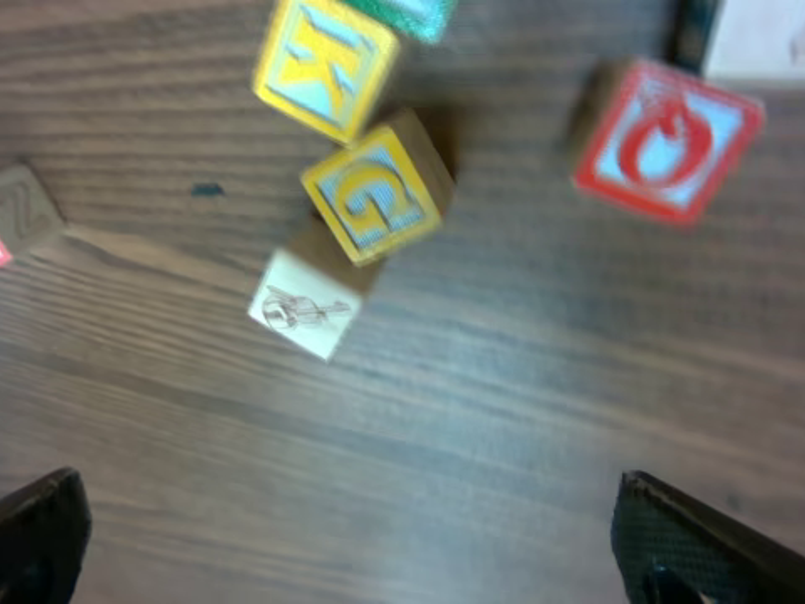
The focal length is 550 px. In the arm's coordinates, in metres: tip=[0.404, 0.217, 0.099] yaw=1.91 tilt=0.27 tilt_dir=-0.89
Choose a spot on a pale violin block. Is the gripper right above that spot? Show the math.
Pale violin block: at (312, 292)
Where the gripper would land: (427, 255)
Error right in the picture ≈ -0.031 m
Error up in the picture ≈ -0.003 m
Picture right, in the arm's axes = (cos(yaw), sin(yaw)) = (cos(1.91), sin(1.91)) = (-0.333, 0.943)
Picture up, in the arm's axes = (-sin(yaw), cos(yaw)) = (-0.943, -0.333)
Move = error right × picture right + error up × picture up = -0.031 × (-0.333, 0.943) + (-0.003) × (-0.943, -0.333) = (0.013, -0.028) m
Goal = tip + move = (0.404, 0.217) + (0.013, -0.028) = (0.417, 0.189) m
Distance to move = √(0.013² + (-0.028)²) = 0.031 m
Lined up (within 0.02 m)? 0.031 ≥ 0.02, so no
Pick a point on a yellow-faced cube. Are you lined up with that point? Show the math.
Yellow-faced cube: at (327, 57)
Where the gripper would land: (427, 255)
Error right in the picture ≈ -0.025 m
Error up in the picture ≈ 0.063 m
Picture right, in the arm's axes = (cos(yaw), sin(yaw)) = (cos(1.91), sin(1.91)) = (-0.333, 0.943)
Picture up, in the arm's axes = (-sin(yaw), cos(yaw)) = (-0.943, -0.333)
Move = error right × picture right + error up × picture up = -0.025 × (-0.333, 0.943) + 0.063 × (-0.943, -0.333) = (-0.051, -0.045) m
Goal = tip + move = (0.404, 0.217) + (-0.051, -0.045) = (0.353, 0.172) m
Distance to move = √((-0.051)² + (-0.045)²) = 0.068 m
Lined up (within 0.02 m)? 0.068 ≥ 0.02, so no
